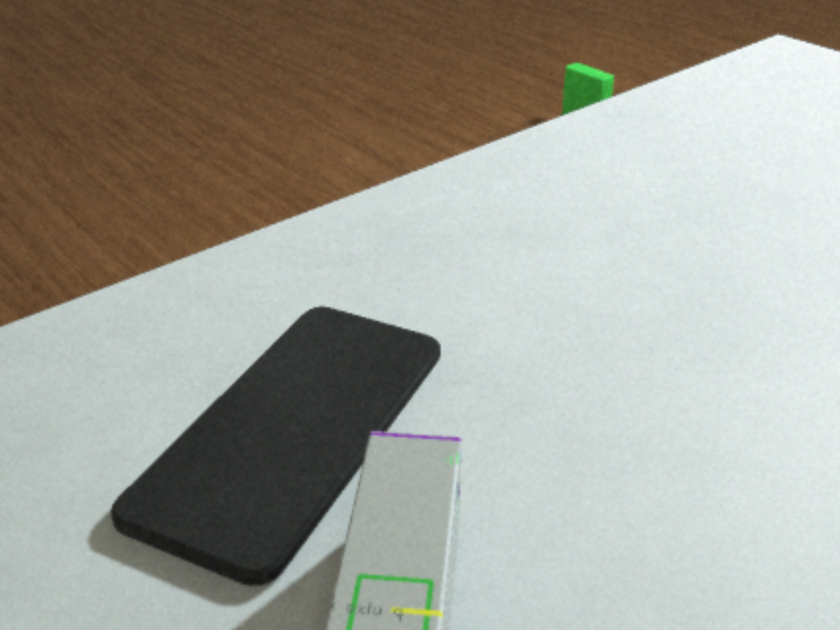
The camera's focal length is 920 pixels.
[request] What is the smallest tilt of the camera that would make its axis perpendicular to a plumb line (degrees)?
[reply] 36
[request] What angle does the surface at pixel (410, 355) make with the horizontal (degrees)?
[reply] 0
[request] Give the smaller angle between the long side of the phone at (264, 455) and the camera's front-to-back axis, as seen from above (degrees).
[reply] 26
